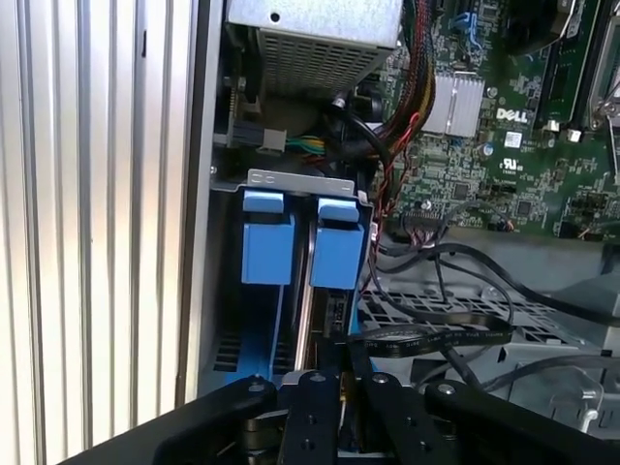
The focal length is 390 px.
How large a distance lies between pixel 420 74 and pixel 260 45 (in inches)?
4.16

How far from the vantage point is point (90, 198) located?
0.953ft

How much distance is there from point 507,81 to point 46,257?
1.248 feet

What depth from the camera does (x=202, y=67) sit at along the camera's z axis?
0.134m

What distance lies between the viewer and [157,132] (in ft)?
0.957

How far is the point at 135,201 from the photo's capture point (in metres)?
0.297

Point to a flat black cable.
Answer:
[426,335]

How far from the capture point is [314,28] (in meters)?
0.137

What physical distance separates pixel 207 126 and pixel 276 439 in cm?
10.5

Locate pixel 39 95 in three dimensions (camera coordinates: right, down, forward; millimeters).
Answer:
(-195, -102, 273)

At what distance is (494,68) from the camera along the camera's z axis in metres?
0.291

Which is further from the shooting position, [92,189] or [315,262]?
[92,189]

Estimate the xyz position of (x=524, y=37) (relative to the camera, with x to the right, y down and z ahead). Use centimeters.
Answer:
(14.1, -13.2, 24.9)

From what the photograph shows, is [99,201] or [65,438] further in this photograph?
[65,438]

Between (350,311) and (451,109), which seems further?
(451,109)

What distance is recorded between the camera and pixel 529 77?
295 millimetres

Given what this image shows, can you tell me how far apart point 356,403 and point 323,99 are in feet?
0.703

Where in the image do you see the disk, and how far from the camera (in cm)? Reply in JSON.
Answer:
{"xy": [319, 301], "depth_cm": 17.4}

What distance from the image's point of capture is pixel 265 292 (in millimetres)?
293
